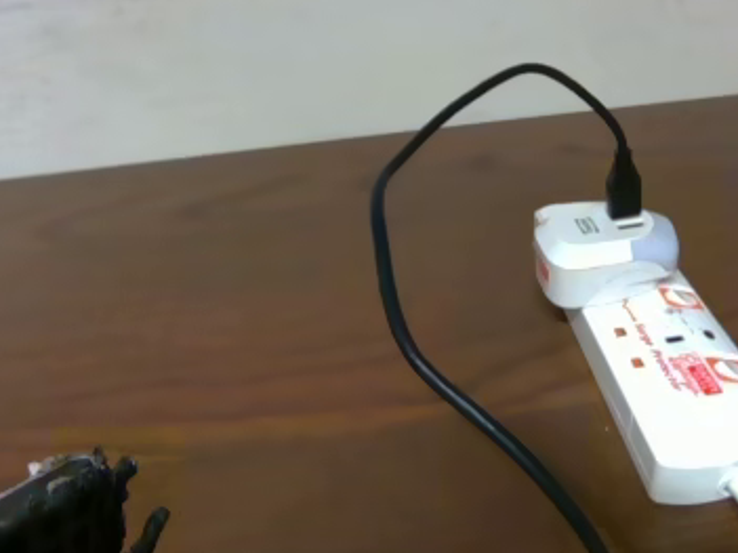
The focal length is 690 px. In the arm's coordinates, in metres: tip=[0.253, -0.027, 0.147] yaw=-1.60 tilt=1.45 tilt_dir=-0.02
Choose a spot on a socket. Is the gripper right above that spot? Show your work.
Socket: at (675, 383)
Going straight down, the gripper lands: below the image
Error right in the image ≈ 0.084 m
Error up in the image ≈ 0.157 m
Image right, in the arm's axes = (cos(yaw), sin(yaw)) = (cos(-1.60), sin(-1.60)) = (-0.029, -1.000)
Image up, in the arm's axes = (-sin(yaw), cos(yaw)) = (1.000, -0.029)
Move = error right * image right + error up * image up = 0.084 * (-0.029, -1.000) + 0.157 * (1.000, -0.029) = (0.155, -0.089) m
New position = tip + move = (0.253, -0.027) + (0.155, -0.089) = (0.408, -0.116) m
Length of the move = sqrt(0.155^2 + (-0.089)^2) = 0.179 m
Lined up (within 0.02 m)? 0.179 >= 0.02, so no
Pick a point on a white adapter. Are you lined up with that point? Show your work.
White adapter: at (591, 247)
Going straight down, the gripper lands: below the image
Error right in the image ≈ 0.061 m
Error up in the image ≈ 0.223 m
Image right, in the arm's axes = (cos(yaw), sin(yaw)) = (cos(-1.60), sin(-1.60)) = (-0.029, -1.000)
Image up, in the arm's axes = (-sin(yaw), cos(yaw)) = (1.000, -0.029)
Move = error right * image right + error up * image up = 0.061 * (-0.029, -1.000) + 0.223 * (1.000, -0.029) = (0.221, -0.067) m
New position = tip + move = (0.253, -0.027) + (0.221, -0.067) = (0.474, -0.094) m
Length of the move = sqrt(0.221^2 + (-0.067)^2) = 0.231 m
Lined up (within 0.02 m)? 0.231 >= 0.02, so no
